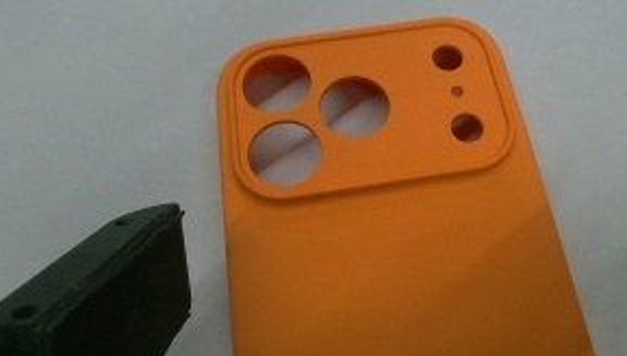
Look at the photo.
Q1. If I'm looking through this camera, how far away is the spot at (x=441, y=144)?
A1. 4.3 inches

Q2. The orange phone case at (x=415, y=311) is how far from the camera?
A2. 3.9 inches

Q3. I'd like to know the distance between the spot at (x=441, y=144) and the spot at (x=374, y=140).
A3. 0.6 inches

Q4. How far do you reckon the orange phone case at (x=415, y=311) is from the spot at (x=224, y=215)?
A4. 1.9 inches

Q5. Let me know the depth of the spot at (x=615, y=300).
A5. 4.1 inches

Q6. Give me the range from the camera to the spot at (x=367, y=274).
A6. 4.0 inches

